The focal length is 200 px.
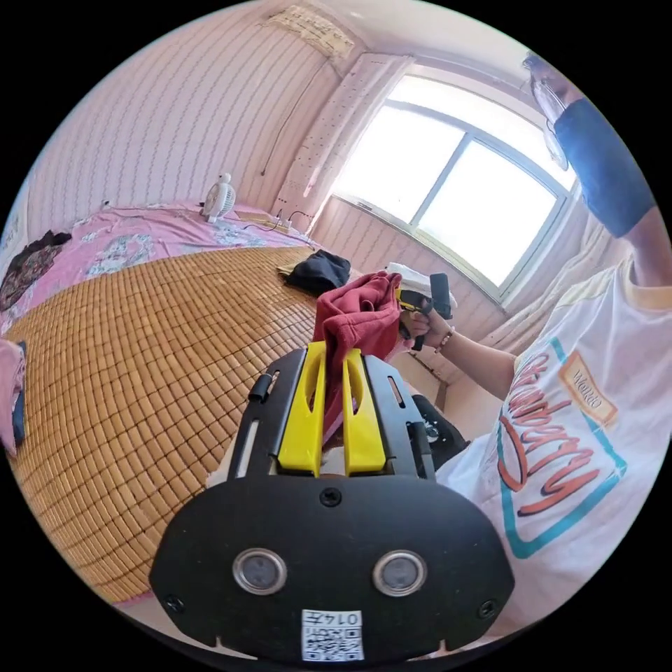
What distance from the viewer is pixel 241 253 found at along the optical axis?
75.3cm

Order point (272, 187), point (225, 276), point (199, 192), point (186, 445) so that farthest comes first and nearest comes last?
point (272, 187) → point (199, 192) → point (225, 276) → point (186, 445)

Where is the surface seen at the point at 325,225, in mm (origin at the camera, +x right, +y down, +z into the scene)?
(-109, -1079, 1614)

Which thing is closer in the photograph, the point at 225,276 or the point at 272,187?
the point at 225,276

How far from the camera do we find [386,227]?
1401mm

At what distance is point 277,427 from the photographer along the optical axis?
7.0cm

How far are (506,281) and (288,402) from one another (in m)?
1.831

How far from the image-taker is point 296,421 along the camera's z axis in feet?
0.241

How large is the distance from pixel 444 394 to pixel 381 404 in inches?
70.59

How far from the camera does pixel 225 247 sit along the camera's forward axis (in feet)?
2.396

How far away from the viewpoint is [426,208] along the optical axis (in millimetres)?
1284

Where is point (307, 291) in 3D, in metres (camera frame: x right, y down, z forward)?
(-0.116, -0.200, 0.743)

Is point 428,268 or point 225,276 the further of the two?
point 428,268

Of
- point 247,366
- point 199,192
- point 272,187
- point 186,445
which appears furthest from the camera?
point 272,187

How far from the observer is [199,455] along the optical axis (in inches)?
9.56

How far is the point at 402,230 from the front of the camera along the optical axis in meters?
1.332

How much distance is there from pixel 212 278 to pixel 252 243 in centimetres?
42.3

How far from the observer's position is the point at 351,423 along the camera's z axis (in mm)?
75

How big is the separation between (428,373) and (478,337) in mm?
553

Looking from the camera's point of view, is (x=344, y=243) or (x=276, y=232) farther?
(x=344, y=243)

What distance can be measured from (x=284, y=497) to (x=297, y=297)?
688 mm

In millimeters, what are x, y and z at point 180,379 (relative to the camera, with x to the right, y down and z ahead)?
(-307, 70, 311)

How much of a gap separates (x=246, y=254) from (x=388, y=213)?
1.287m
